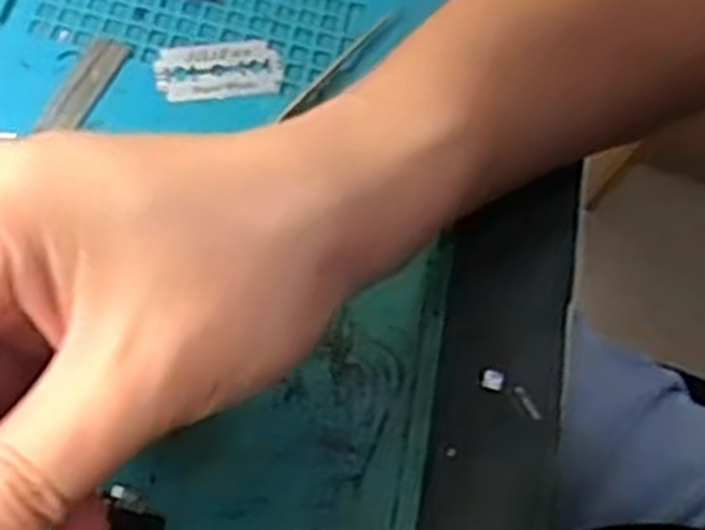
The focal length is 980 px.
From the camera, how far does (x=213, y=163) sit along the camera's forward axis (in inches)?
7.78

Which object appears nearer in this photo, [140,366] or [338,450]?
[140,366]

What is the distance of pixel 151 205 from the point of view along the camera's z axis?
0.188 meters

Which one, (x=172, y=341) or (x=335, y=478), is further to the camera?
(x=335, y=478)

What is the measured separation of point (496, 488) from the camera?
28.5cm

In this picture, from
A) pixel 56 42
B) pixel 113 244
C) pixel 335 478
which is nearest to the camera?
pixel 113 244

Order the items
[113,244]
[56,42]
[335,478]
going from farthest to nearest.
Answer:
[56,42]
[335,478]
[113,244]

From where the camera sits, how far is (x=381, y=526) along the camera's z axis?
0.895ft

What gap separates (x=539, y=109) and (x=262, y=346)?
0.104 metres

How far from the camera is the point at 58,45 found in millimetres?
311

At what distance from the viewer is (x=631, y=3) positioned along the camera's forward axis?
0.274 m

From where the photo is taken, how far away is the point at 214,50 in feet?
1.061

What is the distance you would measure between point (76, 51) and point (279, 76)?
0.069 m

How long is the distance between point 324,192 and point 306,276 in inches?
0.69

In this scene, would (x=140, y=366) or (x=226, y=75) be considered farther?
(x=226, y=75)

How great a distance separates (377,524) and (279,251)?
105 millimetres

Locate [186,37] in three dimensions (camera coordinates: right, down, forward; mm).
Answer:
(-56, -77, 324)

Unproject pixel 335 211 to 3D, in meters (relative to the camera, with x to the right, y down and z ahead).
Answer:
(-0.004, -0.011, 0.202)

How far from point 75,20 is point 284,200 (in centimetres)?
16.1

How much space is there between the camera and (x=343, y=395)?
0.935ft

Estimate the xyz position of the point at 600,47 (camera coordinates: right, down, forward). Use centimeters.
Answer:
(6.3, -5.8, 26.8)

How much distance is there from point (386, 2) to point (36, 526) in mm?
224

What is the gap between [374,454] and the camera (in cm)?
28.0
